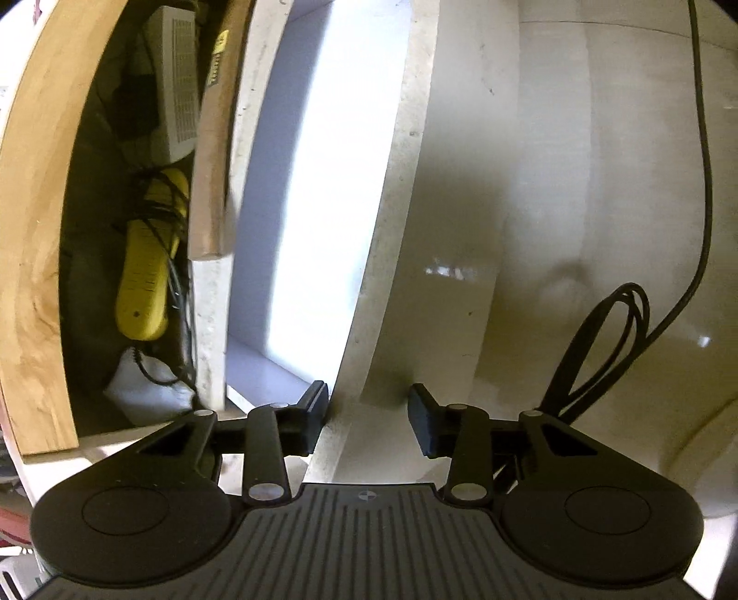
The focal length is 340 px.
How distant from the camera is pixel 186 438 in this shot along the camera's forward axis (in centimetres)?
8.4

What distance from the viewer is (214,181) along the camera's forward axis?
0.675ft

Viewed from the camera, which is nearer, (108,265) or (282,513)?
(282,513)

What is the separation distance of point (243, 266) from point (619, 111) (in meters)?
0.41

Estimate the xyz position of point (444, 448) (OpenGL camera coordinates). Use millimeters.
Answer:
(24, -44, -101)

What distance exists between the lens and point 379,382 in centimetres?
13.2

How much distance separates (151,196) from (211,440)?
24.3 cm

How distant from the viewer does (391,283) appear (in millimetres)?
122

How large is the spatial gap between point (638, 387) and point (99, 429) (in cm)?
41.2

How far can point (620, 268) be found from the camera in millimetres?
216

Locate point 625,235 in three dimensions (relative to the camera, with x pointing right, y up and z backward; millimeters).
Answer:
(204, 59, -212)

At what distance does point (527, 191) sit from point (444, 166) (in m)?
0.18

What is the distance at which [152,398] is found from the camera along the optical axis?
24.2 centimetres

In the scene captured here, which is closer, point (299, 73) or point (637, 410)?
point (637, 410)

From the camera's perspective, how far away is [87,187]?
0.690 ft

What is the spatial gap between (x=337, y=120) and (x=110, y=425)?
31.6 centimetres

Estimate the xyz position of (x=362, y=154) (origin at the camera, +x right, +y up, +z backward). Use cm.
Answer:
(-0.4, 12.2, -25.1)

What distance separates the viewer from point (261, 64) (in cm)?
20.1

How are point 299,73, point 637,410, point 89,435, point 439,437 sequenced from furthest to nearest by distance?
point 299,73 > point 637,410 > point 89,435 > point 439,437

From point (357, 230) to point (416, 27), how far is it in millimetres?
162

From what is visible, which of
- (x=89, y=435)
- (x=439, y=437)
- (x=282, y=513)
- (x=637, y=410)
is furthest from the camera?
(x=637, y=410)

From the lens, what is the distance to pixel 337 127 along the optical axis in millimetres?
266

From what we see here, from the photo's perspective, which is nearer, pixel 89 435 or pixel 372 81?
pixel 89 435
